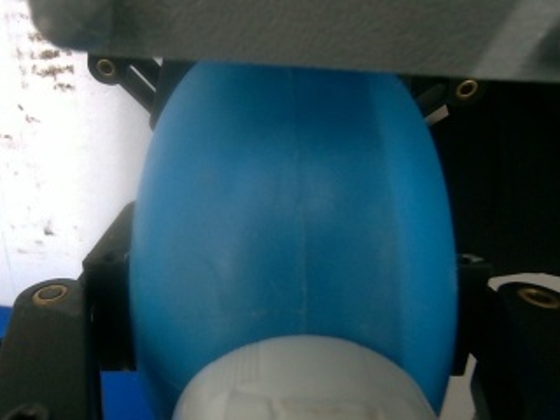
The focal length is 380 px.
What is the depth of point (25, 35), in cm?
25.5
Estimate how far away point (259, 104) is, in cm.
6.7
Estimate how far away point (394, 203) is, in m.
0.064
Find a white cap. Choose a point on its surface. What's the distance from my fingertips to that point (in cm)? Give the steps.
Where the fingertips would meet: at (261, 235), depth ≈ 11.4 cm
White cap: at (300, 377), depth ≈ 5.4 cm
Ahead = object depth - fingertip depth = 5.4 - 11.4 = -6.0 cm
Right of the fingertips ≈ 0.0 cm
Down from the fingertips ≈ 1.6 cm
Total distance = sqrt(ahead^2 + right^2 + down^2) = sqrt((-6.0)^2 + 0.0^2 + 1.6^2) = 6.2 cm
